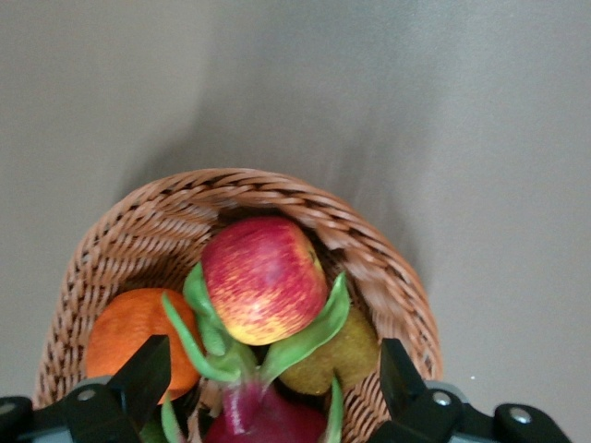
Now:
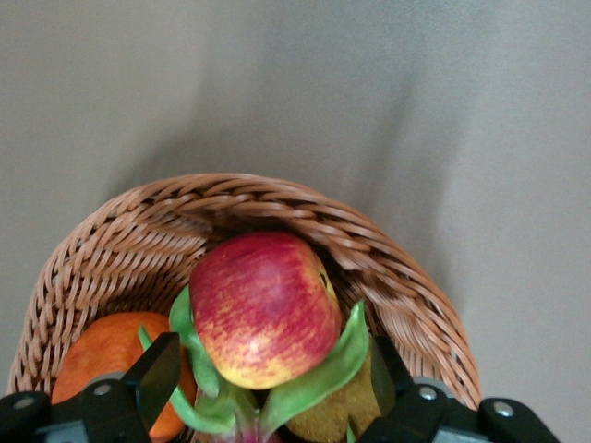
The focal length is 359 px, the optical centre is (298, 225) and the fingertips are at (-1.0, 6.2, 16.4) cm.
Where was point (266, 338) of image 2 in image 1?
[266, 299]
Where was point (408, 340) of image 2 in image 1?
[382, 305]
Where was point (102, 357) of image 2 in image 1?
[127, 323]
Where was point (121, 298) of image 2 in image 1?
[137, 277]
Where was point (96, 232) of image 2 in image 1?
[122, 218]
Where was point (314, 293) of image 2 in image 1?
[304, 265]
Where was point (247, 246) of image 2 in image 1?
[249, 228]
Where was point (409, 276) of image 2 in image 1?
[381, 251]
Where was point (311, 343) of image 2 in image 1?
[302, 305]
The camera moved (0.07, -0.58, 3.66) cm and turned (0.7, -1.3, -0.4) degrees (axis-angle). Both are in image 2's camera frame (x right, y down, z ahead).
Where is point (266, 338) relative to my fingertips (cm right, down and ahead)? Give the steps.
Match in image 1: (266, 299)
Lens distortion: small
With the camera's turn undone = (266, 299) rotated by (-0.7, 1.3, 0.4) degrees = (274, 303)
Shift in y = 303 - 338 = -35 px
Pixels from centre = 303 - 225 = 78 px
Depth = (focal length * move down - pixels from centre * move ahead) / shift = (359 * (-0.58) - 78 * 3.66) / (-35) = (-208.22 - 285.48) / (-35) = -493.7 / (-35) = 14.1 cm
Right of the camera = (x - centre x) * depth / focal length = (266 - 298) * 14.1 / 359 = -1.3 cm
Down from the camera = (y - centre y) * depth / focal length = (338 - 225) * 14.1 / 359 = 4.4 cm
Offset = (right, down, depth) - fingertips = (-1.3, 4.4, 14.1) - (-1.0, 6.2, 16.4) = (-0.3, -1.8, -2.3) cm
Would closing now pinch that exact spot? no
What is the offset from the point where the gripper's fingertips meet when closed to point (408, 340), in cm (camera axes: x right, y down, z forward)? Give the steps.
Match in image 1: (382, 305)
Lens distortion: small
With the camera's turn undone = (382, 305) rotated by (-0.7, 1.3, 0.4) degrees = (390, 311)
Shift in y = 311 - 340 = -29 px
Pixels from centre = 311 - 225 = 86 px
Depth = (focal length * move down - pixels from centre * move ahead) / shift = (359 * (-0.58) - 86 * 3.66) / (-29) = (-208.22 - 314.76) / (-29) = -522.98 / (-29) = 18.0 cm
Right of the camera = (x - centre x) * depth / focal length = (408 - 298) * 18.0 / 359 = 5.5 cm
Down from the camera = (y - centre y) * depth / focal length = (340 - 225) * 18.0 / 359 = 5.8 cm
Offset = (right, down, depth) - fingertips = (5.5, 5.8, 18.0) - (-1.0, 6.2, 16.4) = (6.5, -0.4, 1.6) cm
Would closing now pinch that exact spot? no
